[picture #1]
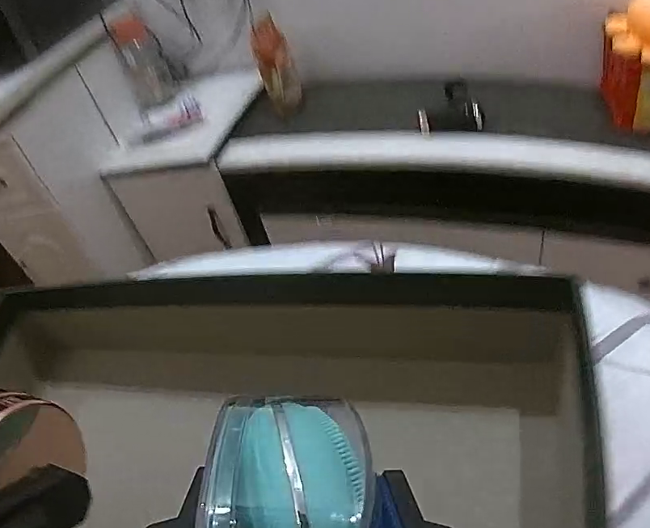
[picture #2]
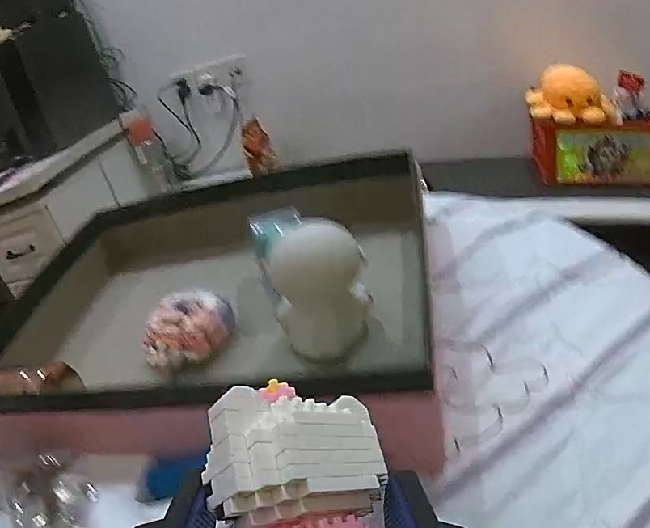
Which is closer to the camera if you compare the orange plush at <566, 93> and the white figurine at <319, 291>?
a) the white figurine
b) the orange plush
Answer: a
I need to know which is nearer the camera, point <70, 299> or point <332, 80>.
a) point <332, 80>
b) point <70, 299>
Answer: b
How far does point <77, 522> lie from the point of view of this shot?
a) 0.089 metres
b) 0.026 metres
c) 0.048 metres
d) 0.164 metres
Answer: d
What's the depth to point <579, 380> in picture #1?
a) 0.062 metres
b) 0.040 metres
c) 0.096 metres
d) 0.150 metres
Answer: d
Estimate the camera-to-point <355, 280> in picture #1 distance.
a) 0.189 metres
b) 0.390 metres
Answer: a
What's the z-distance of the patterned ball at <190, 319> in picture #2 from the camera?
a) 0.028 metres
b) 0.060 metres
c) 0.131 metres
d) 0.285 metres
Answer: d
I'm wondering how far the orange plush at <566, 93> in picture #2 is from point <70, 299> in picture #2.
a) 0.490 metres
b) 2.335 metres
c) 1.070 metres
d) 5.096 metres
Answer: c
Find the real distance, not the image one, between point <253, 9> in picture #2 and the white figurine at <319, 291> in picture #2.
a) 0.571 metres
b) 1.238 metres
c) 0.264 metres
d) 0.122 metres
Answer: b
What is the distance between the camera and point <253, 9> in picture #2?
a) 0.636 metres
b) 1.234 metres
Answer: b
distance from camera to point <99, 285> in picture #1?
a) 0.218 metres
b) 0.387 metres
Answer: a
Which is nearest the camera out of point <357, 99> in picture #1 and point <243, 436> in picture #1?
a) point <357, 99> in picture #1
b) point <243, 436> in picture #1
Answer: b
